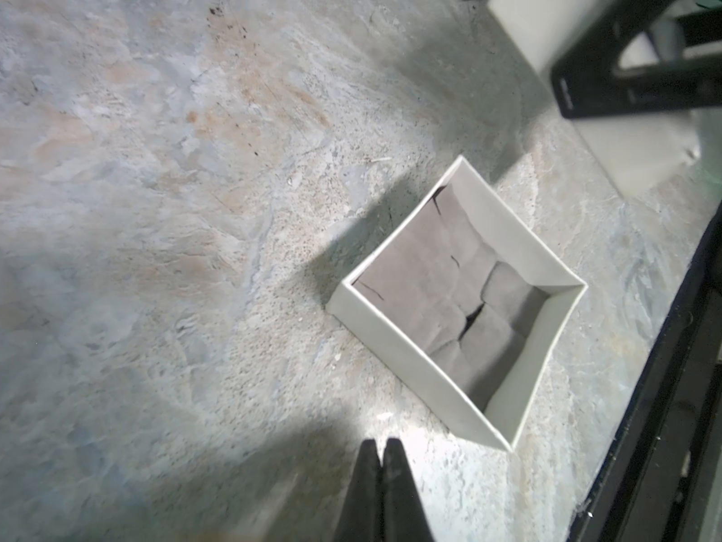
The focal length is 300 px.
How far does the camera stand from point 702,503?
0.140 m

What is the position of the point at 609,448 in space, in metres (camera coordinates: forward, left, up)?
(0.139, -0.122, -0.081)

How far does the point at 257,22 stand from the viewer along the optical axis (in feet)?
0.498

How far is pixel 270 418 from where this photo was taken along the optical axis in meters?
0.105

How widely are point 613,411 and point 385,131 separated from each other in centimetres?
17.7

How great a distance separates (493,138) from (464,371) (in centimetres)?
13.0

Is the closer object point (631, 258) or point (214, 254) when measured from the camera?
point (214, 254)

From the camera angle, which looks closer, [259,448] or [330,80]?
[259,448]

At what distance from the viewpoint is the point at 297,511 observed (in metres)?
0.100

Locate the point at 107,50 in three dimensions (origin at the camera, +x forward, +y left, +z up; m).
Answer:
(0.128, 0.099, 0.082)

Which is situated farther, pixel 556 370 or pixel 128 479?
pixel 556 370

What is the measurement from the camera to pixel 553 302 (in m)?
0.135

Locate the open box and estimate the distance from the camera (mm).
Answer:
[410,371], 107 mm

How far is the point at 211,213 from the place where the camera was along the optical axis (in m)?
0.120

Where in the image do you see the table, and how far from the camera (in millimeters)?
(139, 234), 111 millimeters

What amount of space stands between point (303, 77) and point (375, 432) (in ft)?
0.498

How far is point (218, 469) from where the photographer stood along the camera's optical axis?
3.85 inches

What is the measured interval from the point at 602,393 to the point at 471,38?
0.699ft

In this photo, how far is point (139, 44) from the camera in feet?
0.432
